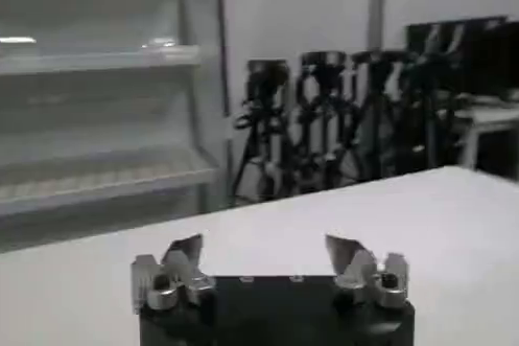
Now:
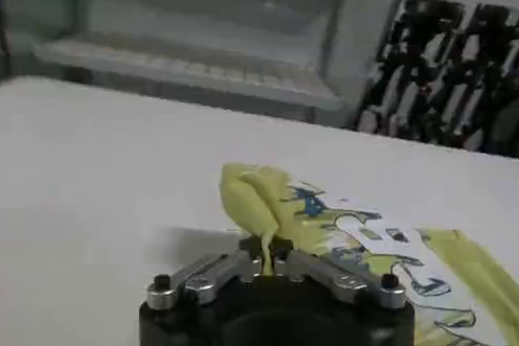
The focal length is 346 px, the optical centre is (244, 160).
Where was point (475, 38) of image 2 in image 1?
[312, 79]
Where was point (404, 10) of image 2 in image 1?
[249, 72]
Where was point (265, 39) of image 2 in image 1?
[132, 130]
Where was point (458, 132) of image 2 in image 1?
[331, 157]
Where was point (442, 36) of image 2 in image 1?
[281, 87]
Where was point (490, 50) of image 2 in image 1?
[327, 85]
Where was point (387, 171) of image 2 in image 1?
[241, 251]
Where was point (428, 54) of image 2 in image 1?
[278, 104]
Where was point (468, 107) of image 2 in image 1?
[330, 134]
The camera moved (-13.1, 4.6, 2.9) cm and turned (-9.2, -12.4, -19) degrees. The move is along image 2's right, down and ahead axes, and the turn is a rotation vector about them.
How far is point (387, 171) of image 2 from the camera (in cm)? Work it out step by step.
Same point in image 1: (241, 251)
Lens distortion: small
With the camera's turn undone = (241, 251) rotated by (9.2, 12.4, 19) degrees = (294, 202)
Shift in x = 294 - 387 = -93 px
Pixels from centre = 294 - 244 = 50 px
Depth = (focal length * move right - pixels from centre * move ahead) / shift = (346 * (-13.1) - 50 * 2.9) / (-93) = (-4532.6 - 145) / (-93) = -4677.6 / (-93) = 50.3 cm
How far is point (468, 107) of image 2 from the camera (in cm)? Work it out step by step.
Same point in image 1: (330, 134)
Lens distortion: small
With the camera's turn undone = (330, 134) rotated by (9.2, 12.4, 19) degrees = (431, 119)
Shift in x = 431 - 468 = -37 px
Pixels from centre = 431 - 244 = 187 px
Depth = (focal length * move right - pixels from centre * move ahead) / shift = (346 * (-13.1) - 187 * 2.9) / (-37) = (-4532.6 - 542.3) / (-37) = -5074.9 / (-37) = 137.2 cm
